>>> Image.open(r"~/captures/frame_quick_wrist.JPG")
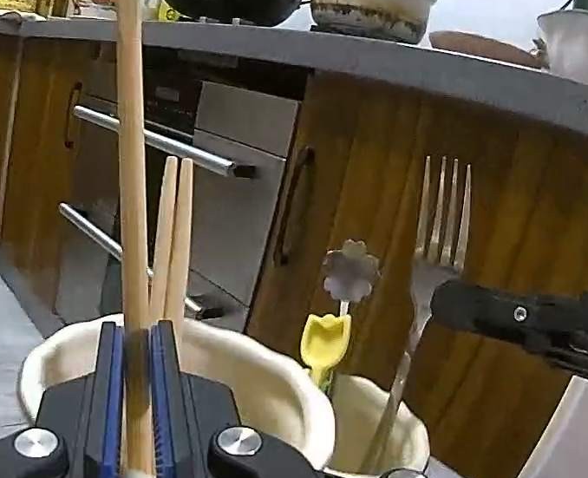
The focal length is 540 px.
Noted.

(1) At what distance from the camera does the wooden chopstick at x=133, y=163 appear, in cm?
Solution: Close to 12.6 centimetres.
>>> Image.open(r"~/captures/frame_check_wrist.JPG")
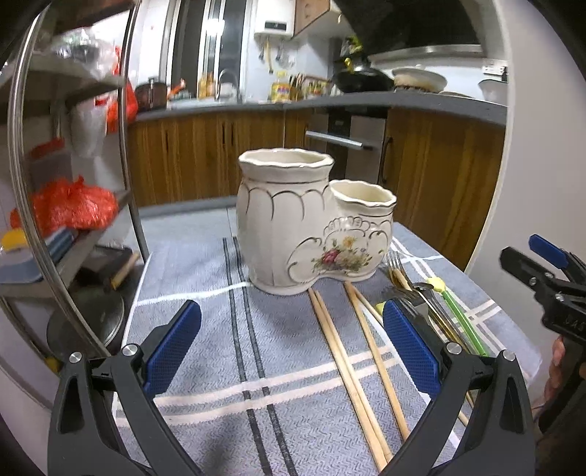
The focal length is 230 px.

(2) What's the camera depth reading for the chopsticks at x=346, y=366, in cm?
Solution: 15.5 centimetres.
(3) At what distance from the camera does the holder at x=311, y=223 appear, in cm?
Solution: I'd estimate 18.4 centimetres.
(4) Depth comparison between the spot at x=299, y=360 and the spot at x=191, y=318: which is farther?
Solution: The spot at x=299, y=360 is the farther one.
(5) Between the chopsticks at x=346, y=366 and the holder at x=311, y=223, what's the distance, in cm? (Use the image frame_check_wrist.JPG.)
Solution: Roughly 12.0 centimetres.
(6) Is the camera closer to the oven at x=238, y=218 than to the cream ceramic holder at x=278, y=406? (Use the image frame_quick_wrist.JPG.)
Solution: No
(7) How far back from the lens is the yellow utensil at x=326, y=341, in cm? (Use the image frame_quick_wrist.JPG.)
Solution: It's roughly 23.9 centimetres from the lens.
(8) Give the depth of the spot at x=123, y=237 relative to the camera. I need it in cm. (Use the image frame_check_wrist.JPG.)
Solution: About 122.3 centimetres.
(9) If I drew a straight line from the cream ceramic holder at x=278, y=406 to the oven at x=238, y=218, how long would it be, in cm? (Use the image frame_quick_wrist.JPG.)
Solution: Roughly 59.3 centimetres in a straight line.
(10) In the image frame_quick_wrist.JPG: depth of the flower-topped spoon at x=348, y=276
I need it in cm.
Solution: The depth is 25.0 centimetres.
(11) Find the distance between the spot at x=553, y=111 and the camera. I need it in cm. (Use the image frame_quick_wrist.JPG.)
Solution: Its depth is about 42.8 centimetres.
